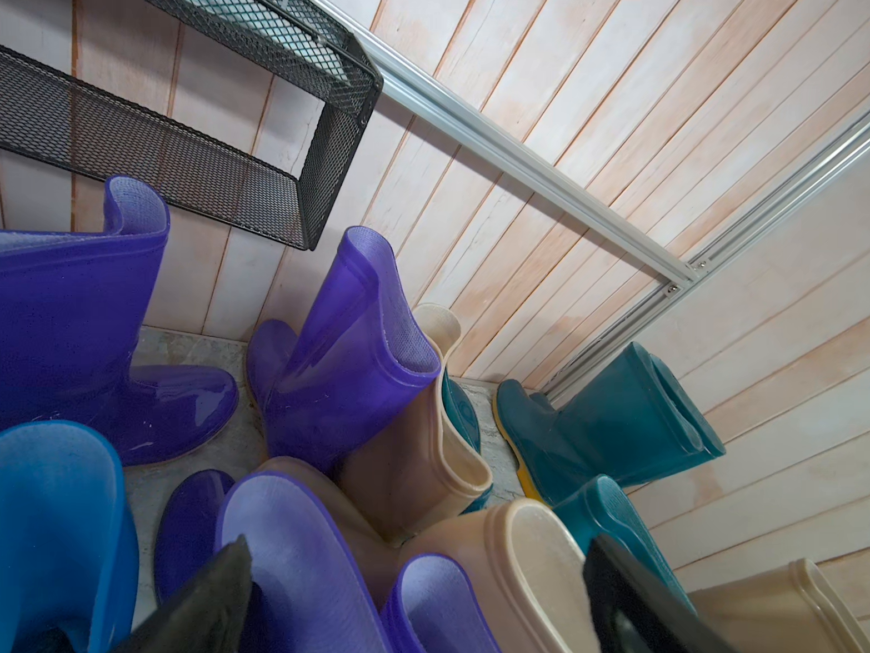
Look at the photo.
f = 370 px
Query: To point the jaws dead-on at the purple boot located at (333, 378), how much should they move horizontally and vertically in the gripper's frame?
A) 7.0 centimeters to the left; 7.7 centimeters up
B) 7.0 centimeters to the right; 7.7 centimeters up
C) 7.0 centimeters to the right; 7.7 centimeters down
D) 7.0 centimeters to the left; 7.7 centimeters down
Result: D) 7.0 centimeters to the left; 7.7 centimeters down
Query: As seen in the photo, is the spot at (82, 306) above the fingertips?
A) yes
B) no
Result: A) yes
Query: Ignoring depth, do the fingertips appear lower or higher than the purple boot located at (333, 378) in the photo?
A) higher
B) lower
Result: B) lower
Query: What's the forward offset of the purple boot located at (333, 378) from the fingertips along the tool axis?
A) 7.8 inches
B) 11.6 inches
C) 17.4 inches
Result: A) 7.8 inches
